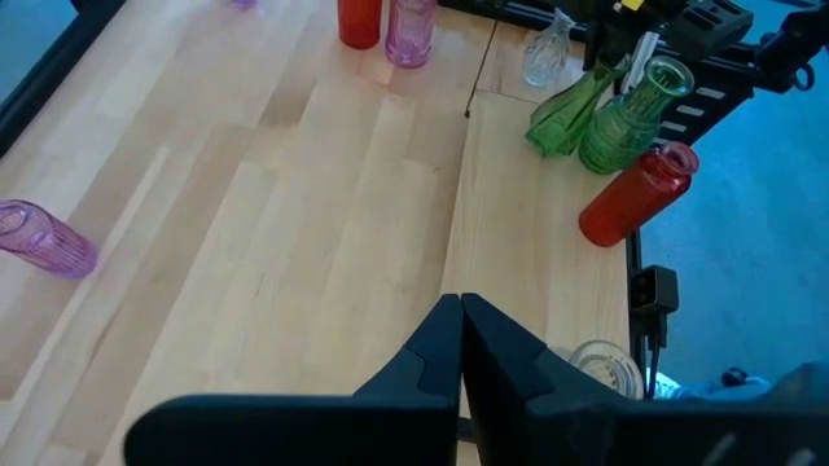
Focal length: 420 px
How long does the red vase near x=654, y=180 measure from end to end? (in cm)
13.3 centimeters

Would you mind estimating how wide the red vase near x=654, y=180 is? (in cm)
5.0 centimeters

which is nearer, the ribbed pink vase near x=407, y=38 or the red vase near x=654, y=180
The red vase

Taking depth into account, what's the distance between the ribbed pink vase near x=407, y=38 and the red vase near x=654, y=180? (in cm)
37.0 centimeters

